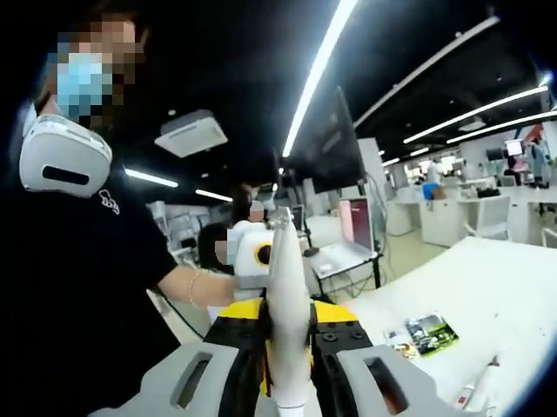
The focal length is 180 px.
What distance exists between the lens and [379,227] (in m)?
4.000

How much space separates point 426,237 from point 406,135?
3866 mm

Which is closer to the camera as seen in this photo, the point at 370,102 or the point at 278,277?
the point at 278,277

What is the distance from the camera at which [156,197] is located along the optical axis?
5.046 m

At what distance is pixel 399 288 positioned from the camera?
1.945 feet

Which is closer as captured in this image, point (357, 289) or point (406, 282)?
point (406, 282)

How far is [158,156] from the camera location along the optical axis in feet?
9.909

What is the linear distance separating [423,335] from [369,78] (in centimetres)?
318.0

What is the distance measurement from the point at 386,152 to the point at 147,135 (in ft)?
20.785

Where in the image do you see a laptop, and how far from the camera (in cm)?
(352, 234), 88.4 cm

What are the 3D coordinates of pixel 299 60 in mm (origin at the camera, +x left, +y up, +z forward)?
(-123, 1943, 1657)

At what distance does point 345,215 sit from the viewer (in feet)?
3.121

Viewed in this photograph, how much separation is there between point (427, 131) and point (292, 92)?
4.403m

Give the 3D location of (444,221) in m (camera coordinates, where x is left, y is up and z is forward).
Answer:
(-2.251, -0.056, 1.989)

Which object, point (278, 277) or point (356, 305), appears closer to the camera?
point (278, 277)

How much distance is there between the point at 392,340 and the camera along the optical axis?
359 mm

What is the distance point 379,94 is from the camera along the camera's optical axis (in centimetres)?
251.3

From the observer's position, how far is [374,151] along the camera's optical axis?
451.1 cm
